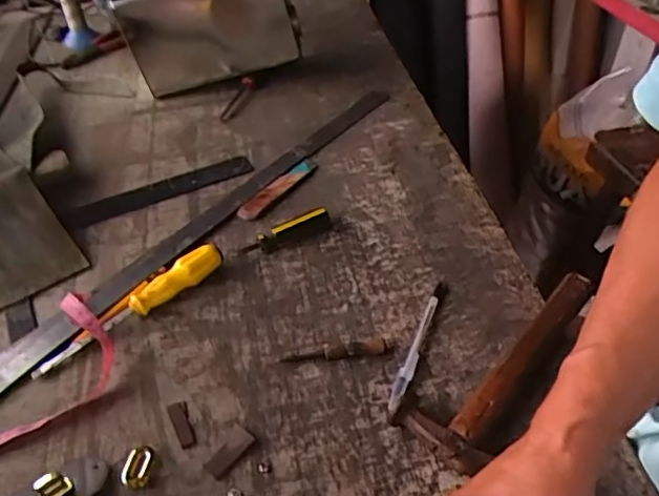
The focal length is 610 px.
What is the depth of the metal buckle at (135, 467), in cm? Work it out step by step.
Endpoints: (137, 446), (137, 489)
Real span: about 3.3 cm
Span in pixels = 489 - 446 = 43 px
Depth = focal length * real span / span in pixels = 610 * 3.3 / 43 = 46.8 cm
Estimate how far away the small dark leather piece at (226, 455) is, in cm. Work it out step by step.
Endpoints: (248, 430), (209, 473)
Real span: about 4.6 cm
Span in pixels = sqrt((248 - 209)^2 + (473 - 430)^2) = 58 px
Depth = focal length * real span / span in pixels = 610 * 4.6 / 58 = 48.4 cm
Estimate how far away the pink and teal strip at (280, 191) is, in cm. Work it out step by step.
Endpoints: (240, 218), (313, 161)
Real span: about 11.2 cm
Span in pixels = sqrt((313 - 240)^2 + (218 - 161)^2) = 93 px
Depth = focal length * real span / span in pixels = 610 * 11.2 / 93 = 73.5 cm
